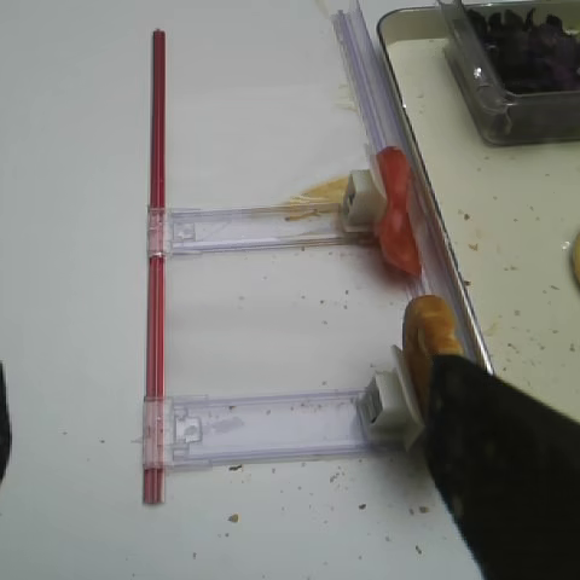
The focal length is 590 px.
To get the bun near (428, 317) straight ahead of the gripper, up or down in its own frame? down
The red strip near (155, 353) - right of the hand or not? no
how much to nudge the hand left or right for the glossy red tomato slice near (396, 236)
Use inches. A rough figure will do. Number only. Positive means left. -4
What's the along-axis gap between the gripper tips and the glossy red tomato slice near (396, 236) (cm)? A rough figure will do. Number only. 23
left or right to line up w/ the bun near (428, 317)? right
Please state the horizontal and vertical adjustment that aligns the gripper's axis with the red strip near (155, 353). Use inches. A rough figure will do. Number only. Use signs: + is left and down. [1, 4]
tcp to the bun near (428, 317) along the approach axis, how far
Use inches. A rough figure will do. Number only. 5
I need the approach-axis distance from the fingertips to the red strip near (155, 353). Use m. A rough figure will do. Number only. 0.21
